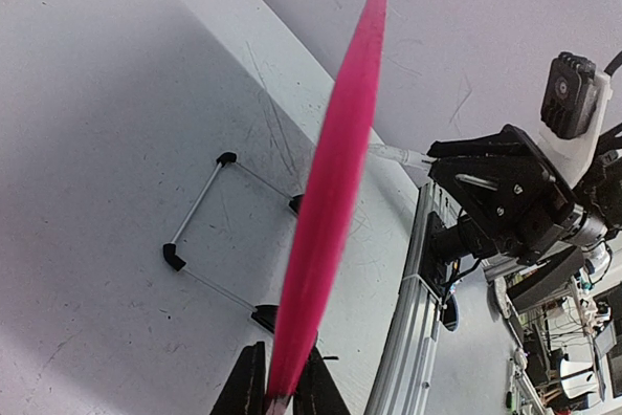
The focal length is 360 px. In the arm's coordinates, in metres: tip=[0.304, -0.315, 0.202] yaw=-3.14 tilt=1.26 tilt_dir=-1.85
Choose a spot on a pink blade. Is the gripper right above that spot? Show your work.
Pink blade: at (328, 205)
Going straight down, the gripper lands at: (108, 382)
Gap right in the image ≈ -0.043 m (as if seen from straight overhead; perspective puts the point's pixel right of the landing spot)
Gap up in the image ≈ 0.002 m
Image right, in the arm's axes = (cos(yaw), sin(yaw)) = (cos(-3.14), sin(-3.14)) = (-1.000, -0.002)
Image up, in the arm's axes = (-sin(yaw), cos(yaw)) = (0.002, -1.000)
Move = gap right · image right + gap up · image up = -0.043 · (-1.000, -0.002) + 0.002 · (0.002, -1.000) = (0.043, -0.002) m
Target = tip + move = (0.304, -0.315) + (0.043, -0.002) = (0.347, -0.317) m
Length of the move = √(0.043² + (-0.002)²) = 0.043 m
Lined up (within 0.02 m)? 0.043 ≥ 0.02, so no
